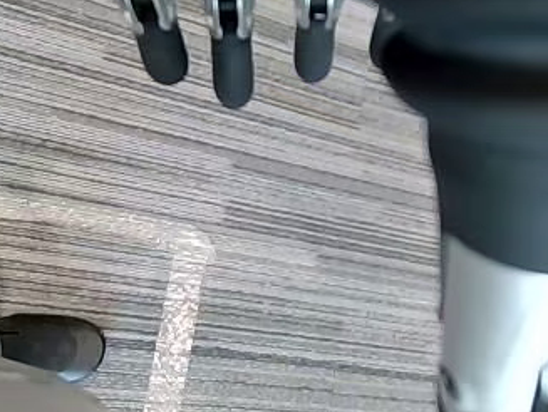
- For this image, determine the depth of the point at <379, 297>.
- 65.8 cm
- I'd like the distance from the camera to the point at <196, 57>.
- 61.1 cm
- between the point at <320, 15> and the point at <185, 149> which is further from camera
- the point at <185, 149>
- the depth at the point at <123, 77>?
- 57.7 cm
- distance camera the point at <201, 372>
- 57.5 cm
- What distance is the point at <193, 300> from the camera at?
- 57.9 cm
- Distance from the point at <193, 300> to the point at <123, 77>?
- 26.7 cm
